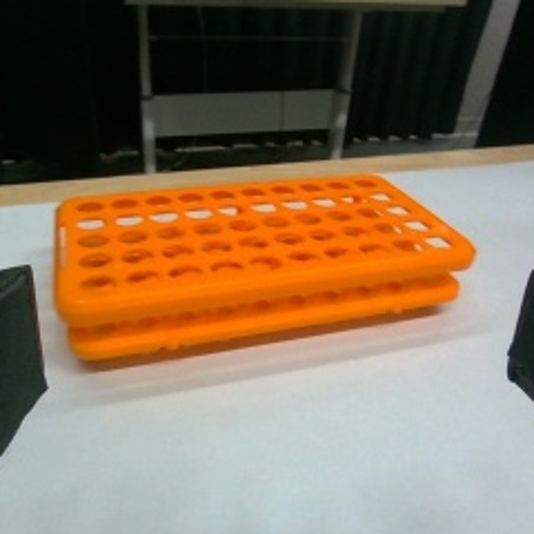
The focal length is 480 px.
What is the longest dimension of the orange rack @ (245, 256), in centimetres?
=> 24.1 centimetres
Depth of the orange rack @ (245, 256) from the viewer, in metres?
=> 0.273 metres
